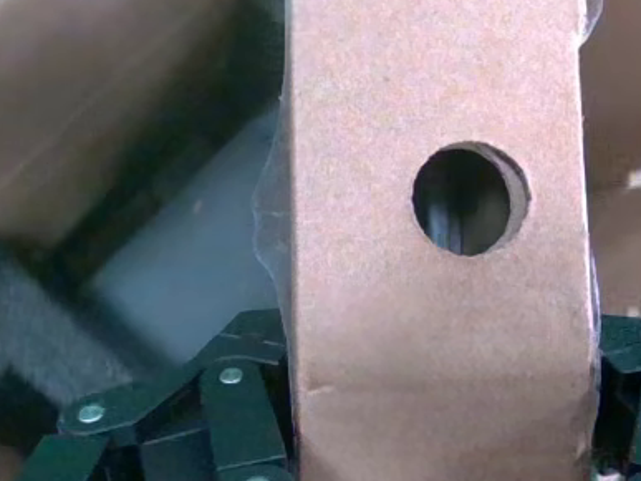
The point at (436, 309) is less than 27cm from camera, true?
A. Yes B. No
A.
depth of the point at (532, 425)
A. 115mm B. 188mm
A.
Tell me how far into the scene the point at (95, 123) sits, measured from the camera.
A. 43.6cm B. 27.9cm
A.
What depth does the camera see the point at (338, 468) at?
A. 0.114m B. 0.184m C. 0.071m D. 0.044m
A.
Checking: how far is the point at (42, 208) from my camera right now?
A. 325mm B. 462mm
B.
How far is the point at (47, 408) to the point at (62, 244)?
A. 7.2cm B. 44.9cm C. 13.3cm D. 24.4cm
C.
